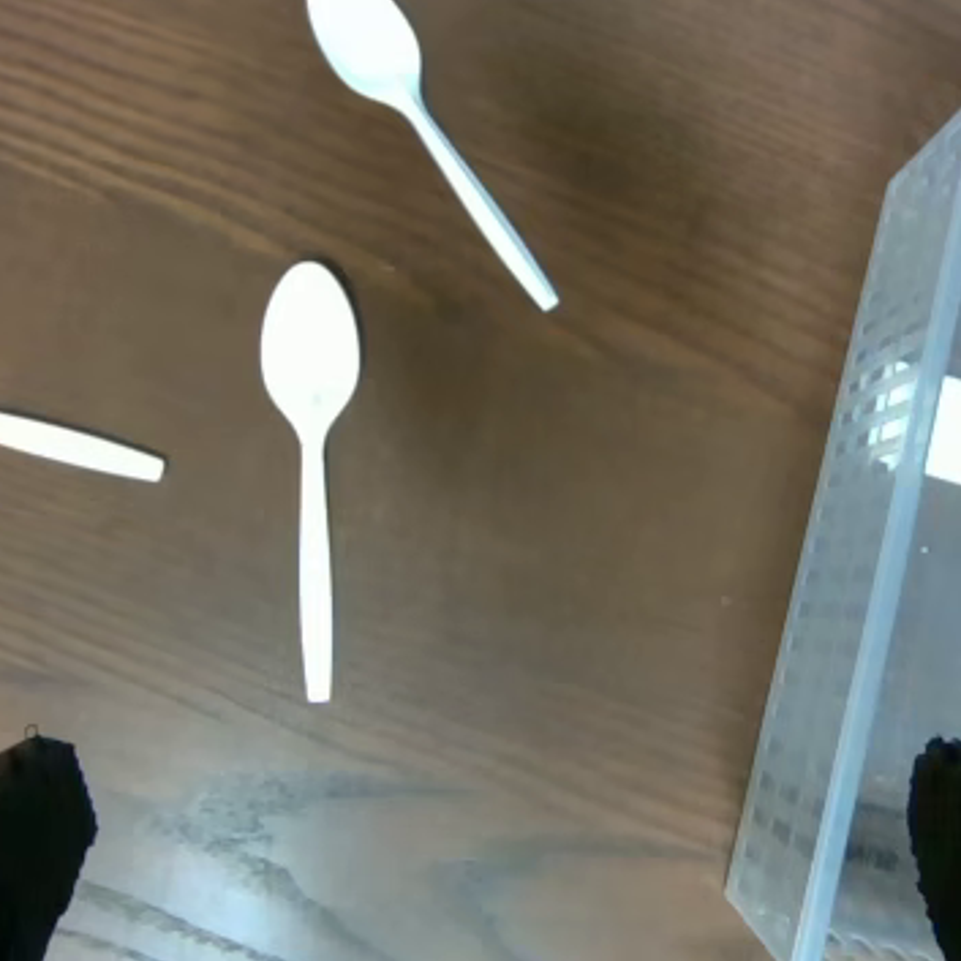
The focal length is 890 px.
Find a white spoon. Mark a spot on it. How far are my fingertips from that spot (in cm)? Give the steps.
Where the fingertips would meet: at (480, 791), depth ≈ 9.5 cm
White spoon: at (308, 352), depth ≈ 34.9 cm
Forward = object depth − fingertip depth = 34.9 − 9.5 = 25.4 cm
Right of the fingertips ≈ -7.0 cm
Down from the fingertips ≈ -8.3 cm
Total distance = √(forward² + right² + down²) = √(25.4² + (-7.0)² + (-8.3)²) = 27.6 cm
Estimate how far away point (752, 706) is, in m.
0.358
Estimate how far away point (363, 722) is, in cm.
33.9
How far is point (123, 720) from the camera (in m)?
0.329
